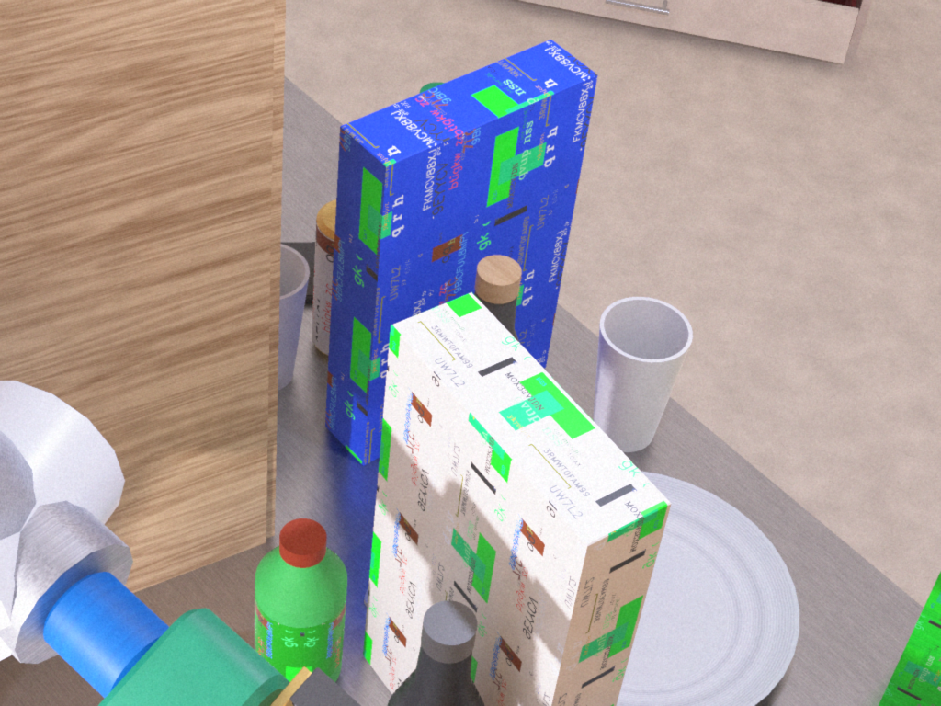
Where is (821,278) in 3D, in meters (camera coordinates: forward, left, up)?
(2.667, -0.543, 0.116)

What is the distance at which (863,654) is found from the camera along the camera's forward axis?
1246 mm

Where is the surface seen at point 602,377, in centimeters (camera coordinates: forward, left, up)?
(131.8, -10.1, -1.9)

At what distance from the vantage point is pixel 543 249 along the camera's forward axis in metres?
1.306

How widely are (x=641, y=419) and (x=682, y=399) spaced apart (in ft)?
3.725

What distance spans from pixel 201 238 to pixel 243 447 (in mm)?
202

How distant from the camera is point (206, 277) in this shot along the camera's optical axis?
1050 mm

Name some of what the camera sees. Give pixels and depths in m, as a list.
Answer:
- bottle (300, 602): 1.104 m

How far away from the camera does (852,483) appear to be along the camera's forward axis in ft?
7.775

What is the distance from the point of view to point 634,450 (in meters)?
1.363

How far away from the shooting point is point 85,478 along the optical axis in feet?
2.979

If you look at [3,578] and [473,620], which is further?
[473,620]

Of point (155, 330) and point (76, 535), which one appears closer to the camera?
point (76, 535)

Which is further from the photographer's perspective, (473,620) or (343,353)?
(343,353)

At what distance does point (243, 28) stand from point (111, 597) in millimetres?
312

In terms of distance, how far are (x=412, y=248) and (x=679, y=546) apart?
1.017ft

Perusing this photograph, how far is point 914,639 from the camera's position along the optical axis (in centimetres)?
113.3

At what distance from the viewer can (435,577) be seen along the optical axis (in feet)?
3.450
